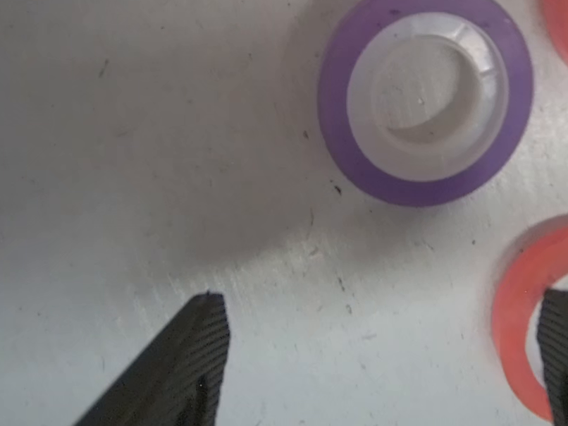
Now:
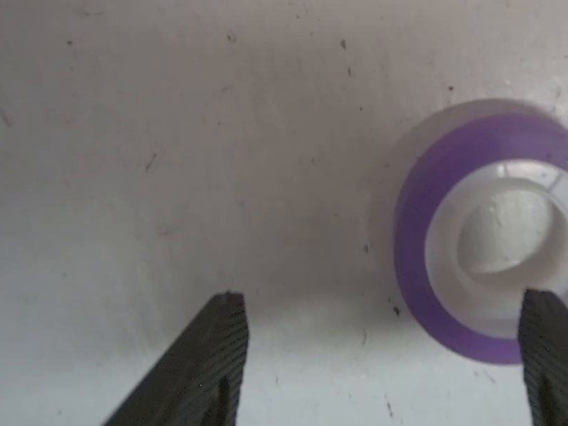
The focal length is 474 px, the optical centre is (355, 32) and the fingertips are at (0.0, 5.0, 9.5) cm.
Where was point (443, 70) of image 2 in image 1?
out of view
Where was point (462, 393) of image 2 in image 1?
[405, 262]
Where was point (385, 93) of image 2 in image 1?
out of view
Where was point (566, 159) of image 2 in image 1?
[468, 11]
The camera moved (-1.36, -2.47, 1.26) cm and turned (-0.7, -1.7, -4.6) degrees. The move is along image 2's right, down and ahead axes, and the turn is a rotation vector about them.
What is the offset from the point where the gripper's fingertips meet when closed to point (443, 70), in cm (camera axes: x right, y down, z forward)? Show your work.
In image 1: out of view, so can't triangulate
Depth by eye ≈ 10.4 cm
Right of the camera = (x − centre x) × depth / focal length = (443 − 355) × 10.4 / 474 = 1.9 cm
Down from the camera = (y − centre y) × depth / focal length = (70 − 32) × 10.4 / 474 = 0.8 cm
From the fingertips = (right, down, depth) − fingertips = (1.9, 0.8, 10.4) − (0.0, 5.0, 9.5) = (1.9, -4.2, 0.9) cm
Between the fingers? no
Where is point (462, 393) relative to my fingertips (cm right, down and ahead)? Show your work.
In image 1: (405, 262)
Lens distortion: small
Corrected for the turn = (405, 262) rotated by (0.7, 1.7, 4.6) degrees = (401, 259)
Parallax in y = 259 − 393 = -134 px
Pixels from centre = 259 − 32 = 227 px
Depth = (focal length × move down − pixels from centre × move ahead) / parallax = (474 × (-2.47) − 227 × 1.26) / (-134) = (-1170.78 − 286.02) / (-134) = -1456.8 / (-134) = 10.9 cm
Right of the camera ≈ 2.4 cm
Down from the camera ≈ 7.7 cm
From the fingertips = (right, down, depth) − fingertips = (2.4, 7.7, 10.9) − (0.0, 5.0, 9.5) = (2.4, 2.7, 1.4) cm
Between the fingers? no
